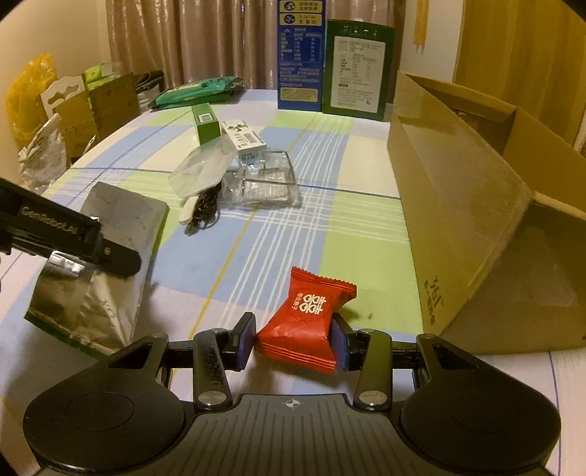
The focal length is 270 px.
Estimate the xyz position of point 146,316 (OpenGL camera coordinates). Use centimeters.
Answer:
(-11.0, -4.8, -18.7)

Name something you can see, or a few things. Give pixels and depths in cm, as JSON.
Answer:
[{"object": "red candy packet", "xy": [310, 319], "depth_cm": 13.2}, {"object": "open cardboard box", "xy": [476, 205], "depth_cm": 11.8}]

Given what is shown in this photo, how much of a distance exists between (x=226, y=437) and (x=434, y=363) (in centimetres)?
6.0

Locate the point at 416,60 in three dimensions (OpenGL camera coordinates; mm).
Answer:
(495, 759, -806)

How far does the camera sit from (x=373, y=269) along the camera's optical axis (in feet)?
0.734

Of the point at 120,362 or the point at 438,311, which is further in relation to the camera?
the point at 438,311

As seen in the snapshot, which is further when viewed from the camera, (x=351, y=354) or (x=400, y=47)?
(x=400, y=47)

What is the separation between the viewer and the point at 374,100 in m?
0.456

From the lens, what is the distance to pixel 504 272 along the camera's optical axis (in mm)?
101

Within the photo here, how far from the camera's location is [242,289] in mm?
208

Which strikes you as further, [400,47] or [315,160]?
[400,47]

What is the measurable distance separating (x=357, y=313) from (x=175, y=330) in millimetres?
132

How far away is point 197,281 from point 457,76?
732 mm

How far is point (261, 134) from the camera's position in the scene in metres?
0.420

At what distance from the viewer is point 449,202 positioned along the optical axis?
0.155 metres

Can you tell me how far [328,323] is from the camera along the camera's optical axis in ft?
0.425

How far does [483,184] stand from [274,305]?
15.7cm

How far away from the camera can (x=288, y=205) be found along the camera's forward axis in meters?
0.287
